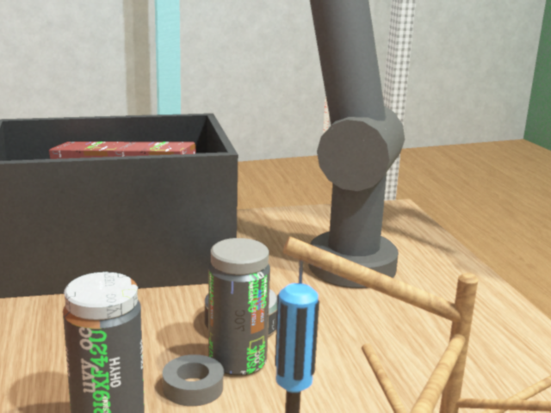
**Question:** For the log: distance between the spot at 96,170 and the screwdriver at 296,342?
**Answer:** 0.534 m

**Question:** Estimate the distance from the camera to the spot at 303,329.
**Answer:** 0.369 m

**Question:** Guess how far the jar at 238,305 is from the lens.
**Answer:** 0.715 m

